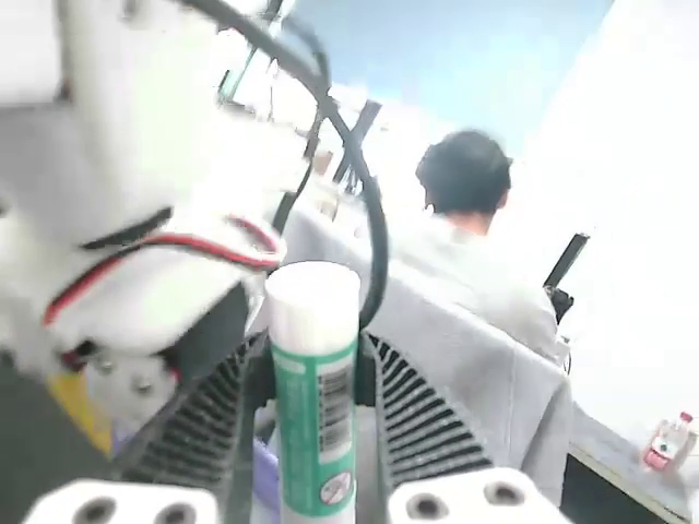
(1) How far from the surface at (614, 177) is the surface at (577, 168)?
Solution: 16.1cm
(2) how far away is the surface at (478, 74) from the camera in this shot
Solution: 259.4cm
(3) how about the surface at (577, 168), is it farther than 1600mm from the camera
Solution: yes
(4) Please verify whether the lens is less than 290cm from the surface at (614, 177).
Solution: yes
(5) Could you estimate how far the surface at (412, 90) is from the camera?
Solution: 279.4cm
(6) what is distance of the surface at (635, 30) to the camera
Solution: 222.4cm
